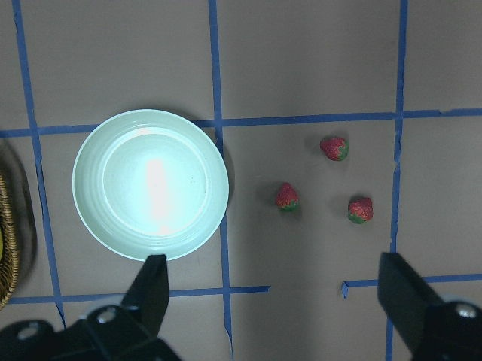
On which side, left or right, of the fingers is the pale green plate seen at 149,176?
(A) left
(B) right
(A) left
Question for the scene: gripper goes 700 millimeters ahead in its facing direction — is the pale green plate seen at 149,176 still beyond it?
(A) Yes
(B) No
(B) No
